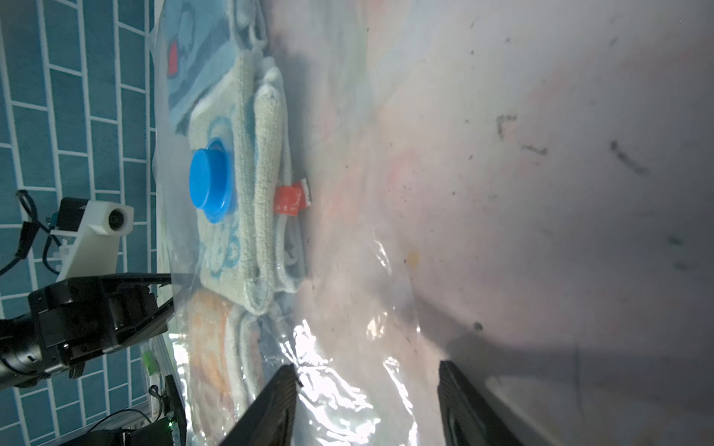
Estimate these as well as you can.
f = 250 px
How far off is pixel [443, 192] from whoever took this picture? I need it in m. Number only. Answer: 0.095
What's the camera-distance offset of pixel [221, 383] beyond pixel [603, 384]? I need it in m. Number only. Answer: 0.142
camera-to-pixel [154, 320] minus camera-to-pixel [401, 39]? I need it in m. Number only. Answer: 0.166
